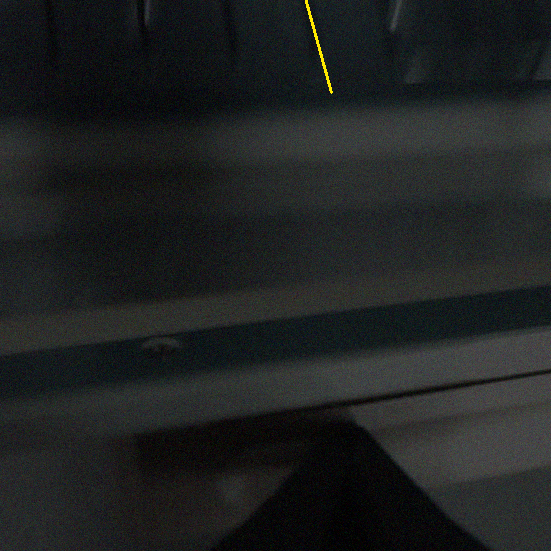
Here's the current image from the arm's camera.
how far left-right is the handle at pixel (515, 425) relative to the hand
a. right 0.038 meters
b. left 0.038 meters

a

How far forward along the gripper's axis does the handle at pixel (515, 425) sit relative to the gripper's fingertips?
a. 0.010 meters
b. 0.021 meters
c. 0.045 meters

c

